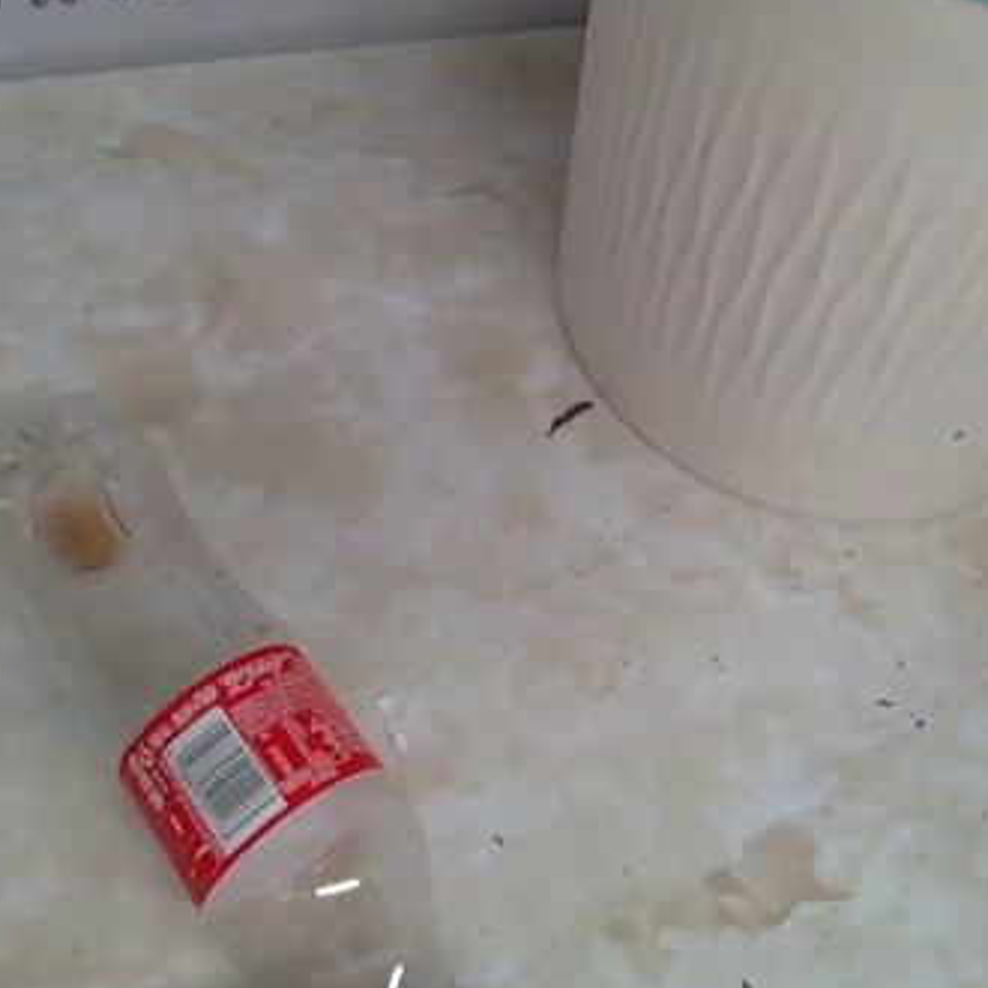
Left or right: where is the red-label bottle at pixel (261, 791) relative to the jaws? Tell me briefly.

Left, I think.

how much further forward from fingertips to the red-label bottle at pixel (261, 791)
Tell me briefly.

The red-label bottle at pixel (261, 791) is 6.1 inches ahead.

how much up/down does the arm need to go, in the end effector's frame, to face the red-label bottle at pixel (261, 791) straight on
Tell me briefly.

Should be 6.7 inches down.

